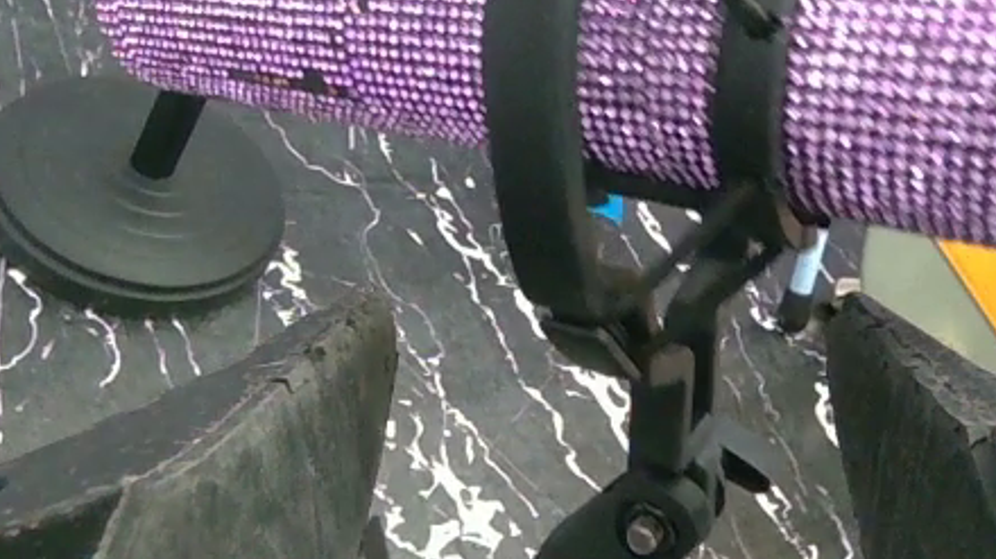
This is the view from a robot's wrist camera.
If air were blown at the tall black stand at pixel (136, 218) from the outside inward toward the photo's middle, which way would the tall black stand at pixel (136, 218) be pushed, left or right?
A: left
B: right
B: right
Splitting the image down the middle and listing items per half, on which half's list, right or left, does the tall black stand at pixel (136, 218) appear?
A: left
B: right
A: left
